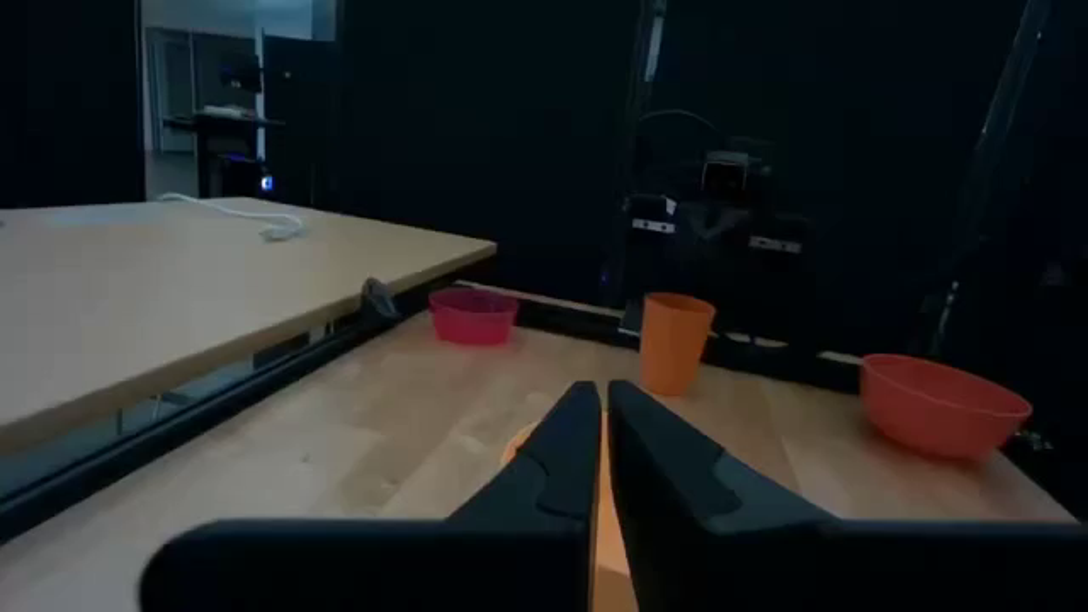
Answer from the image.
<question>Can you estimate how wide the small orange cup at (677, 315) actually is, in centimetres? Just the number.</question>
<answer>7</answer>
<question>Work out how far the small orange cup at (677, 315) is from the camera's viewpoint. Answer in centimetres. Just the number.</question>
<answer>59</answer>
